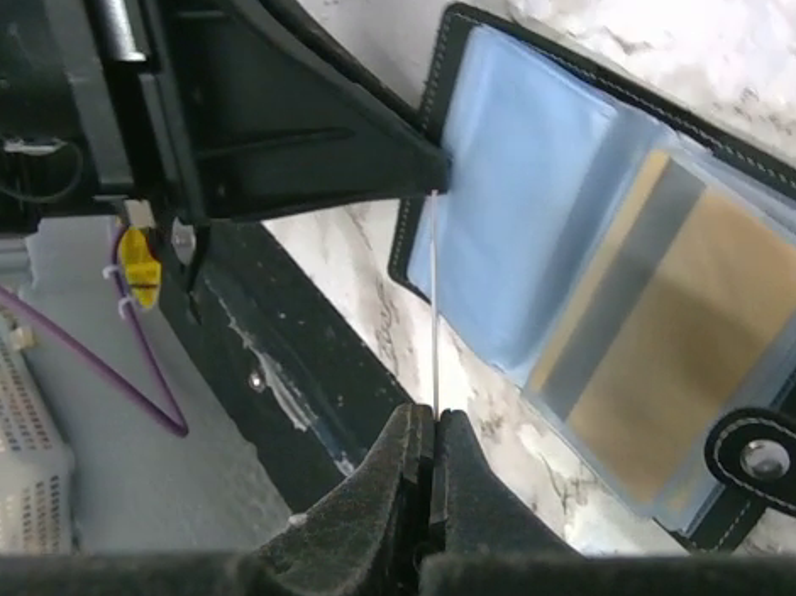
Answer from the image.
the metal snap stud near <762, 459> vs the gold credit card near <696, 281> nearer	The metal snap stud
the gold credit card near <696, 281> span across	5 centimeters
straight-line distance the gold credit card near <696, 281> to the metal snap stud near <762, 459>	5 centimeters
